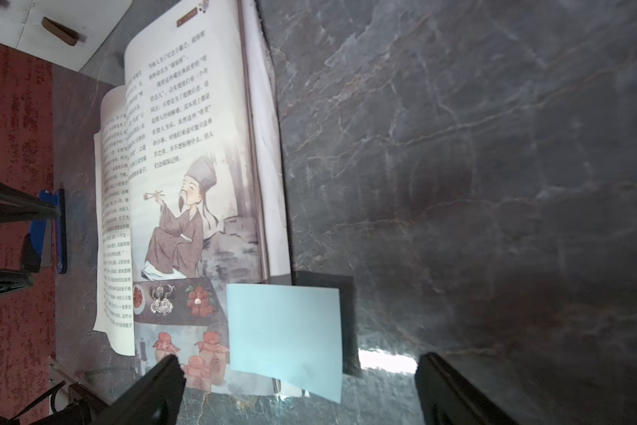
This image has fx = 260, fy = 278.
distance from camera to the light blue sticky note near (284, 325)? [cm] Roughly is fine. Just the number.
15
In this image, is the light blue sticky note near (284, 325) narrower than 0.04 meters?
no
